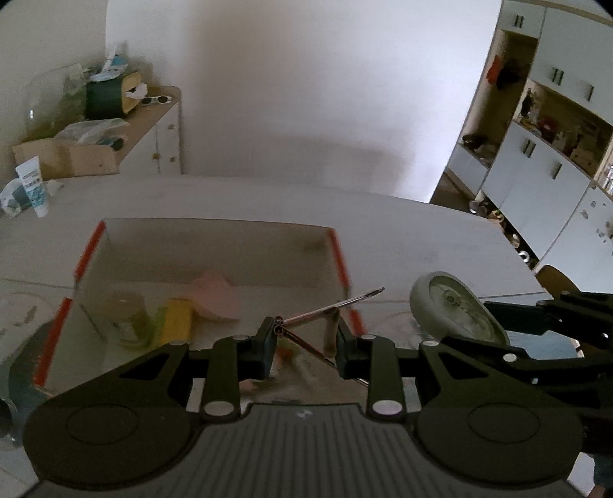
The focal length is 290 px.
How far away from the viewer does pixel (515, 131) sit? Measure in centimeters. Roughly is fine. Approximately 184 cm
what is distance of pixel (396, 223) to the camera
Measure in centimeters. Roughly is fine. Approximately 56 cm
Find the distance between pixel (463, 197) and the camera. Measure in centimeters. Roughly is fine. Approximately 256 cm
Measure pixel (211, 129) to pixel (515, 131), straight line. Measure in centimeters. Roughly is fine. Approximately 244 cm
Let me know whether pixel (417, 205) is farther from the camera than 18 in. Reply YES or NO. YES
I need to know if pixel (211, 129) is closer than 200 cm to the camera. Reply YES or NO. YES
